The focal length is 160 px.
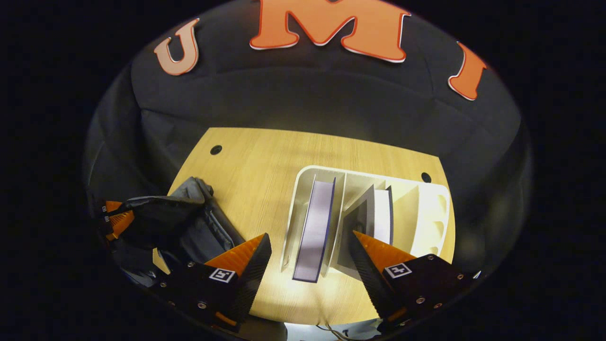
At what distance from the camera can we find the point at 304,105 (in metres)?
0.43

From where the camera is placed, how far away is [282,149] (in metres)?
0.54

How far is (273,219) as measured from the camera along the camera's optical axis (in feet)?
1.30

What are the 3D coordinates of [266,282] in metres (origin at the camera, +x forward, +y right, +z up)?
(0.290, -0.097, -0.318)

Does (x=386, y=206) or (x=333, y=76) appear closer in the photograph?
(x=386, y=206)

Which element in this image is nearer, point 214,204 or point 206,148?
point 214,204

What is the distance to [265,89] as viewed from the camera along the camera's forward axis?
376mm

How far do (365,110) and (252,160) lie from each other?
425 millimetres

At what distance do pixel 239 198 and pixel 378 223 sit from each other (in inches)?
15.91

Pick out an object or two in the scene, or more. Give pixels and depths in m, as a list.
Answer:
- wooden table (265, 161): 0.514 m
- schoolbag (199, 227): 0.339 m
- purple-edged book (315, 208): 0.189 m
- rack (426, 212): 0.226 m

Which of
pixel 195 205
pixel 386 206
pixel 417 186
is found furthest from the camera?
pixel 195 205

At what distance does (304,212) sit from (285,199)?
75 mm

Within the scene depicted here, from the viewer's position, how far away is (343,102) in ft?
1.26

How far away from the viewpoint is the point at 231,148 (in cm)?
56.0

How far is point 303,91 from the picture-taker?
14.65 inches

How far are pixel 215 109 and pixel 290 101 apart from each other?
314 millimetres

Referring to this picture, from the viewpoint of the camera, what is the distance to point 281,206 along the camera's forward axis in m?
0.42

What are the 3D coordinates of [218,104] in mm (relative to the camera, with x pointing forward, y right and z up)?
(448, -328, 304)
